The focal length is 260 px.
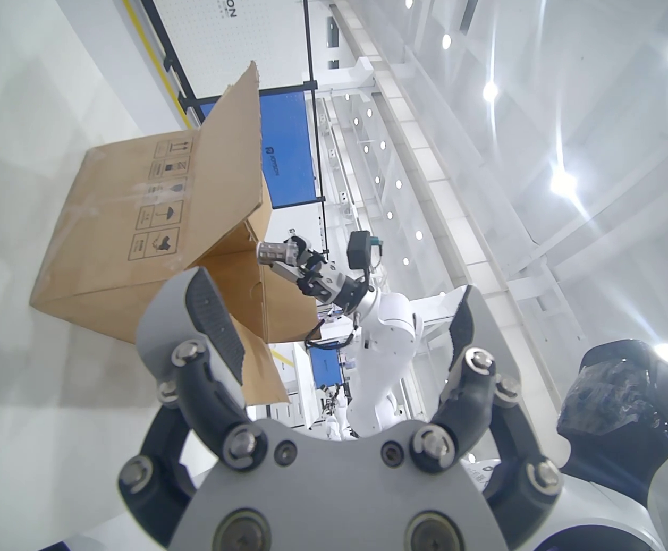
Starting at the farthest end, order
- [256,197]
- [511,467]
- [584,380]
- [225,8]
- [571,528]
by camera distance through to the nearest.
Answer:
[225,8] → [584,380] → [571,528] → [256,197] → [511,467]

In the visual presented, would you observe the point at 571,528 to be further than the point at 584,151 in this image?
No

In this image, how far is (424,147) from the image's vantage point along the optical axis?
5585 mm

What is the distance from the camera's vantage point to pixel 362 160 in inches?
290.87

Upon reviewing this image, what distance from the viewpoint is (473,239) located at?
16.259 ft

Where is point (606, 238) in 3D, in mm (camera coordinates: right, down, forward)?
(3591, -483, 3034)

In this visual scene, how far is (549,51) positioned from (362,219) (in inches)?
191.62

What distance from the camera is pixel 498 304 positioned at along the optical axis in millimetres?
4687

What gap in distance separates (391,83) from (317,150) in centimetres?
501.8

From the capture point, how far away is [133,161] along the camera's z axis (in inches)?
12.28

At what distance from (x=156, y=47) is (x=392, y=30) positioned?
6.625m

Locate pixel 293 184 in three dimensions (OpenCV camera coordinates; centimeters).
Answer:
(-49.6, -110.8, 308.5)

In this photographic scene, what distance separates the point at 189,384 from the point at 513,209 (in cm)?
540.9

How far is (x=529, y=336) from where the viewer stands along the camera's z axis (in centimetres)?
442.6

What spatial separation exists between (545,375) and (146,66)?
639.9 cm

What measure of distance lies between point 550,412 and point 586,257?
270.4 centimetres

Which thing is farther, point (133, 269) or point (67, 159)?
point (67, 159)

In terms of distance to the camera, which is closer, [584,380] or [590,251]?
[584,380]

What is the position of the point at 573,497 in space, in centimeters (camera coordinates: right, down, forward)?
(30.1, 28.1, 27.6)

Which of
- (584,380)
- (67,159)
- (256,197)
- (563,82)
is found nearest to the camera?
(256,197)

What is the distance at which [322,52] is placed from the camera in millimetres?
6237

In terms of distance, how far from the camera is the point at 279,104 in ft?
7.356

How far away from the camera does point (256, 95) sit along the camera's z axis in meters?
0.250
